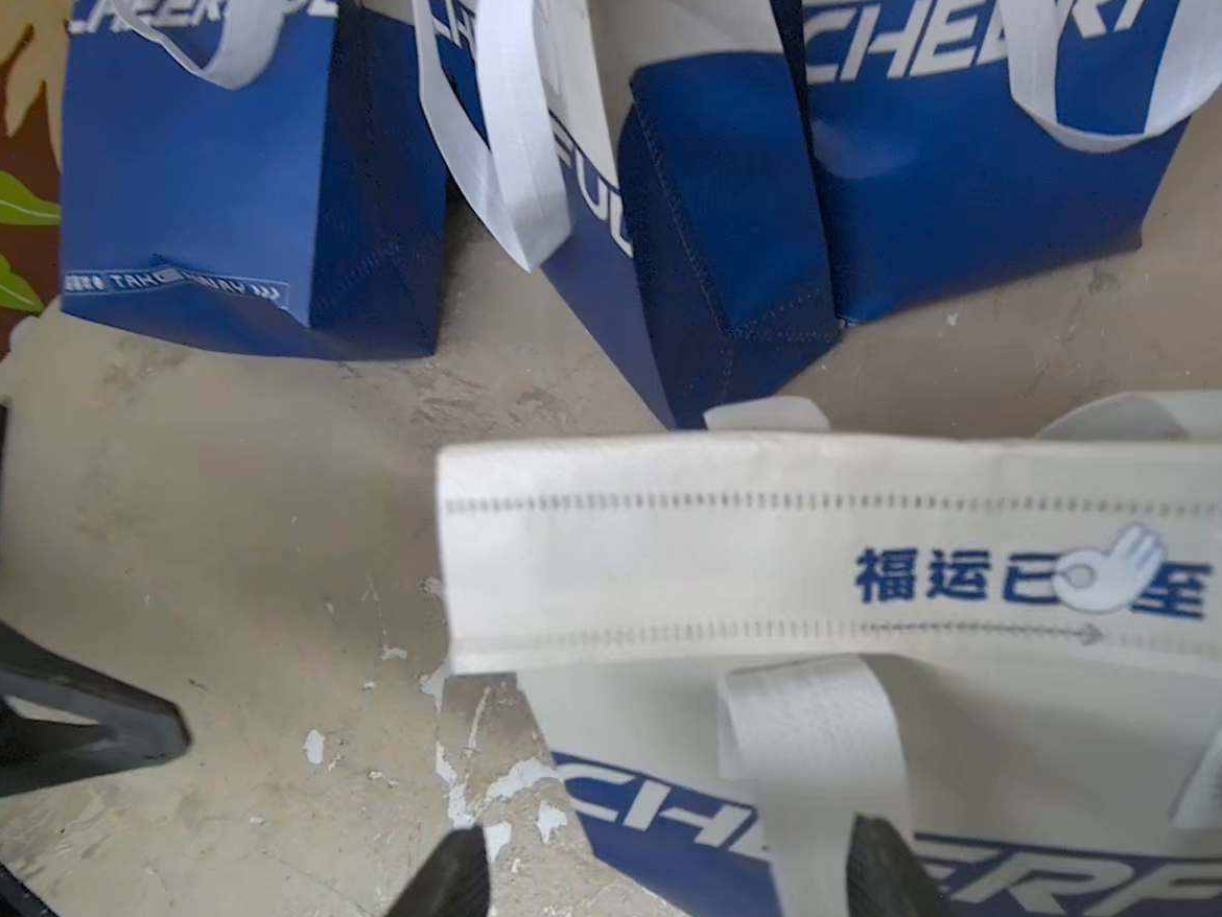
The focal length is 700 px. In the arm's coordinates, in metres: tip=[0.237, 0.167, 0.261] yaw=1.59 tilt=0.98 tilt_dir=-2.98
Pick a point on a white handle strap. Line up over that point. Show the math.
White handle strap: at (1032, 26)
Spot straight below the gripper: (781, 877)
Error right in the image ≈ 0.125 m
Error up in the image ≈ 0.266 m
Image right, in the arm's axes = (cos(yaw), sin(yaw)) = (cos(1.59), sin(1.59)) = (-0.019, 1.000)
Image up, in the arm's axes = (-sin(yaw), cos(yaw)) = (-1.000, -0.019)
Move = error right * image right + error up * image up = 0.125 * (-0.019, 1.000) + 0.266 * (-1.000, -0.019) = (-0.268, 0.120) m
New position = tip + move = (0.237, 0.167) + (-0.268, 0.120) = (-0.031, 0.287) m
Distance to move = sqrt((-0.268)^2 + 0.120^2) = 0.294 m
Lined up to begin with (within 0.02 m)? 0.294 >= 0.02, so no
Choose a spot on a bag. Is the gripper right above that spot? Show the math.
Bag: at (656, 200)
Spot straight below the gripper: (781, 877)
Error right in the image ≈ -0.021 m
Error up in the image ≈ 0.210 m
Image right, in the arm's axes = (cos(yaw), sin(yaw)) = (cos(1.59), sin(1.59)) = (-0.019, 1.000)
Image up, in the arm's axes = (-sin(yaw), cos(yaw)) = (-1.000, -0.019)
Move = error right * image right + error up * image up = -0.021 * (-0.019, 1.000) + 0.210 * (-1.000, -0.019) = (-0.210, -0.025) m
New position = tip + move = (0.237, 0.167) + (-0.210, -0.025) = (0.027, 0.142) m
Distance to move = sqrt((-0.210)^2 + (-0.025)^2) = 0.211 m
Lined up (within 0.02 m)? 0.211 >= 0.02, so no
